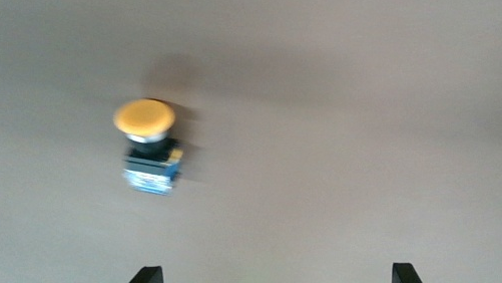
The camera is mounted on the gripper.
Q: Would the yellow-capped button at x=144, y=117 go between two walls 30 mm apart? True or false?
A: false
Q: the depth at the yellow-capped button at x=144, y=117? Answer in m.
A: 0.290
